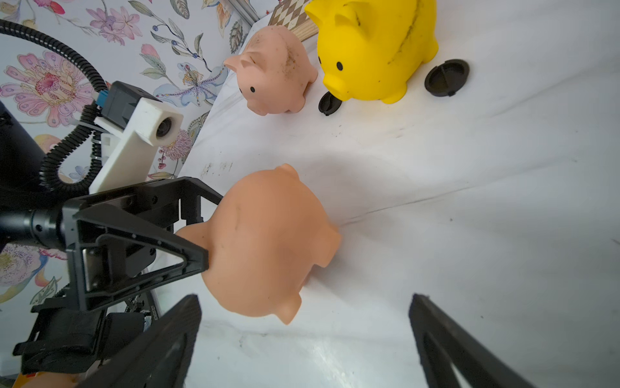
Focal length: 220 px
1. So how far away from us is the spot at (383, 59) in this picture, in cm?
18.5
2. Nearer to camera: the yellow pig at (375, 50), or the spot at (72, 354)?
yellow pig at (375, 50)
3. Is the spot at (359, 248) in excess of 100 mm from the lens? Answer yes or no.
yes
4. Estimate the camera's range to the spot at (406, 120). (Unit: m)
0.221
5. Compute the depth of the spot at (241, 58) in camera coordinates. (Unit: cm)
28.3
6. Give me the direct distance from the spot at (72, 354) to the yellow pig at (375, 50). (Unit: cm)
50.5
